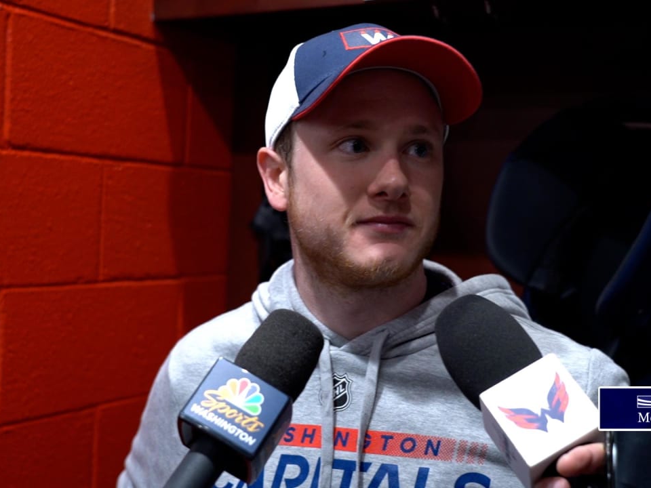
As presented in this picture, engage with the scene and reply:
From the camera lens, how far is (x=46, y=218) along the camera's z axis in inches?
68.0

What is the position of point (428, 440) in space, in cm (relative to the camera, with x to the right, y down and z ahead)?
(15, 28, 109)

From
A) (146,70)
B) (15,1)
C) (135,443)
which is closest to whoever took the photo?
(135,443)

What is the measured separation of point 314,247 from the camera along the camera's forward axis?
47.3 inches

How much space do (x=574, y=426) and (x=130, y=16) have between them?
1.61 m

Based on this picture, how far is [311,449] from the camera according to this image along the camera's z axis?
3.69ft

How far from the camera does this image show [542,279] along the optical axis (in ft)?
4.92

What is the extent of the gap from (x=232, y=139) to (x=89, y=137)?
522 mm

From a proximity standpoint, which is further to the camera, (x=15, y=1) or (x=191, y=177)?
(x=191, y=177)

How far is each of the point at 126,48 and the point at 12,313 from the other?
0.70 meters

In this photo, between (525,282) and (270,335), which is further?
(525,282)

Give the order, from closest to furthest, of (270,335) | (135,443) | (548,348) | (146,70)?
1. (270,335)
2. (548,348)
3. (135,443)
4. (146,70)

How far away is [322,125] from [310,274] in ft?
0.82

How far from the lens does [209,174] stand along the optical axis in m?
2.18

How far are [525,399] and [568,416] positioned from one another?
0.05 metres

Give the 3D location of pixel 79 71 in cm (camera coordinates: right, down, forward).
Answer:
(-57, -40, 178)

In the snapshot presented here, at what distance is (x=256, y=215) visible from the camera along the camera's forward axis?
204 centimetres

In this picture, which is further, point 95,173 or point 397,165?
point 95,173

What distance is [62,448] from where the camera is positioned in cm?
180

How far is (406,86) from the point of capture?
1193mm

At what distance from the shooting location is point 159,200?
202 centimetres

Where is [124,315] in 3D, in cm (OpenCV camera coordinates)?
(-50, 18, 193)

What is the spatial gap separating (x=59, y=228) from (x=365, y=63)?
93cm
